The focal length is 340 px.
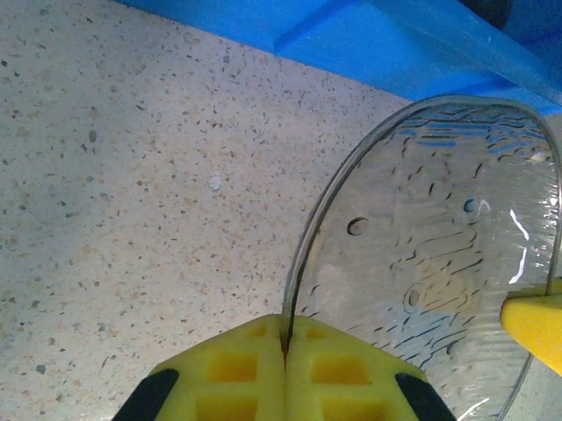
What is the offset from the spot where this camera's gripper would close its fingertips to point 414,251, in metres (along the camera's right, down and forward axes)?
(0.047, -0.019, 0.031)

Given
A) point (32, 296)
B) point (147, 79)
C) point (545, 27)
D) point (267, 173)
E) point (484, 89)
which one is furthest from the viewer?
point (545, 27)

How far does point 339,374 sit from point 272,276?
0.466 ft

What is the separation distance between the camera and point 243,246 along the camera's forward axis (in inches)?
7.91

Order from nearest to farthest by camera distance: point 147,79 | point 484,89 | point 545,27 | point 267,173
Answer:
point 147,79, point 267,173, point 484,89, point 545,27

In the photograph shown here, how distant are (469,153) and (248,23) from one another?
0.405ft

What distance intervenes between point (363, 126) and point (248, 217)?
4.65 inches

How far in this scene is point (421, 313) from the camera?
0.133 metres

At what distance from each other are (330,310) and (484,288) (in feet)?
0.273

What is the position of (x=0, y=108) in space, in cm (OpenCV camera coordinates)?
(-11.5, -4.2, 13.9)

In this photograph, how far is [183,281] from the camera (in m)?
0.181

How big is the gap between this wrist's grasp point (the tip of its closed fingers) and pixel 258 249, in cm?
11.5

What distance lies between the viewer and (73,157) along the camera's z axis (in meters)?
0.153

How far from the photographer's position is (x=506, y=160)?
0.429ft

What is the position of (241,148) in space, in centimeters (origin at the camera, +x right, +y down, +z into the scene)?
(-2.3, -3.6, 20.0)

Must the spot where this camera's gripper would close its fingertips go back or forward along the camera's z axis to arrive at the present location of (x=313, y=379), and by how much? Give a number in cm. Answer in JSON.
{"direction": "back", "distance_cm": 3.1}

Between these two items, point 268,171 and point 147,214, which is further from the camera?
point 268,171

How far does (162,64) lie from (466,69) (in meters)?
0.178

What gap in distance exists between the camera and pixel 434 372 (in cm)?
14.4

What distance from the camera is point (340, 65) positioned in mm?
221

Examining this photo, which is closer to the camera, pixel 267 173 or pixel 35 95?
pixel 35 95

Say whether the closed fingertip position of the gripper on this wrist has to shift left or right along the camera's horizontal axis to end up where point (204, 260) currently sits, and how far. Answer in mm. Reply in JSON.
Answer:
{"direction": "left", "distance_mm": 43}

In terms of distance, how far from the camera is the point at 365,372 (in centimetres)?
6.5

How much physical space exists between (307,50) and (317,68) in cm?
3.3

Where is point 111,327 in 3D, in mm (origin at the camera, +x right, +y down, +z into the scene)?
(-81, 56, 162)

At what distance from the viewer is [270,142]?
8.30 inches

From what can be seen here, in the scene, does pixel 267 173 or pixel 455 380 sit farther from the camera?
pixel 267 173
